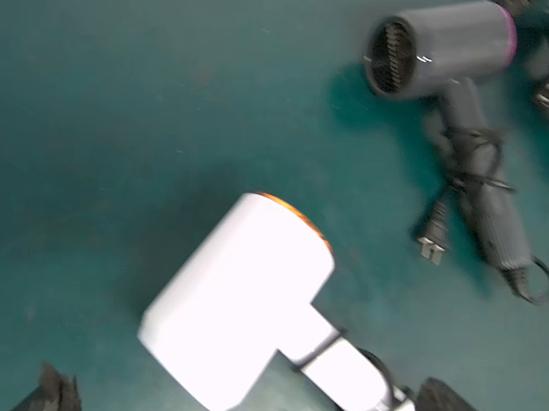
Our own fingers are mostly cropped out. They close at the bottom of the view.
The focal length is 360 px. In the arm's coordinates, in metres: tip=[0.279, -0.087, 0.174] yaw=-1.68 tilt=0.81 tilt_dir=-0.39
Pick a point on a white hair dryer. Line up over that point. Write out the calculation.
White hair dryer: at (237, 303)
Spot straight below the gripper: (190, 358)
Error right in the picture ≈ 0.025 m
Error up in the picture ≈ 0.027 m
Picture right, in the arm's axes = (cos(yaw), sin(yaw)) = (cos(-1.68), sin(-1.68)) = (-0.109, -0.994)
Picture up, in the arm's axes = (-sin(yaw), cos(yaw)) = (0.994, -0.109)
Move = error right * picture right + error up * picture up = 0.025 * (-0.109, -0.994) + 0.027 * (0.994, -0.109) = (0.024, -0.028) m
Goal = tip + move = (0.279, -0.087) + (0.024, -0.028) = (0.303, -0.115) m
Distance to move = sqrt(0.024^2 + (-0.028)^2) = 0.037 m
Lined up to begin with (within 0.02 m)? 0.037 >= 0.02, so no
